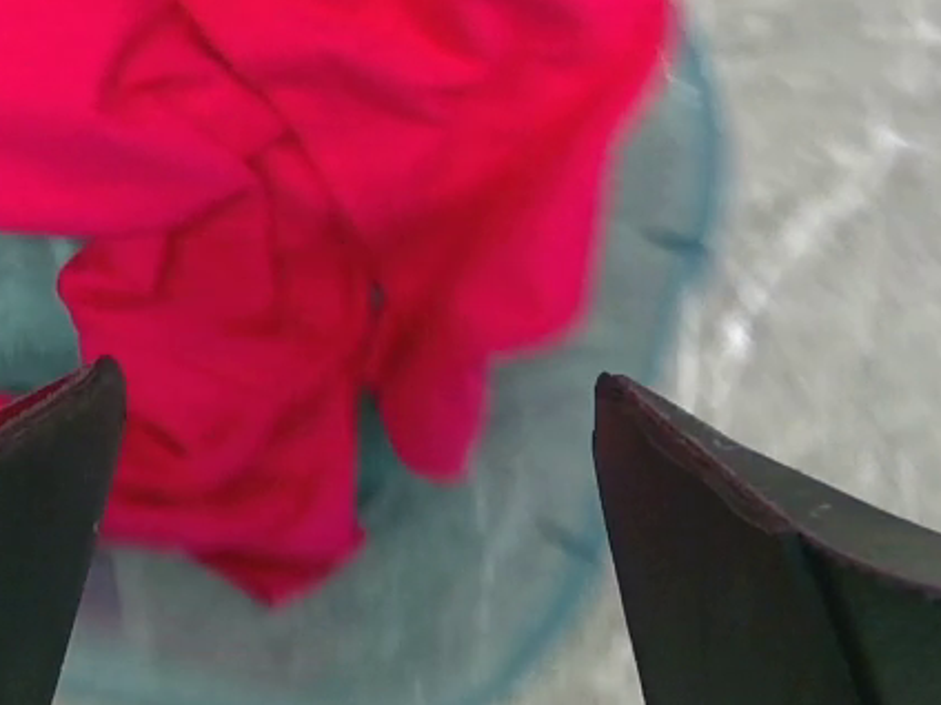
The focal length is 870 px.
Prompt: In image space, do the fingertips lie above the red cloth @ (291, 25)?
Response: no

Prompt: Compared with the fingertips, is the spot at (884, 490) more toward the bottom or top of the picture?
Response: bottom

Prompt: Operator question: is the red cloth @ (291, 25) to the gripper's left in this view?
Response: yes

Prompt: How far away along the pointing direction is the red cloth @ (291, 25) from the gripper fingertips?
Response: 13.0cm

